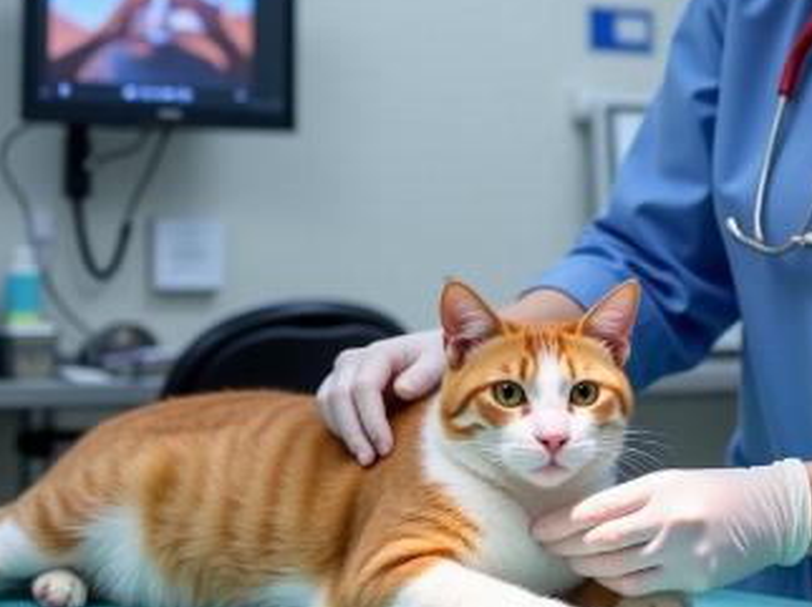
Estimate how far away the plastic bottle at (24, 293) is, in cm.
359.6
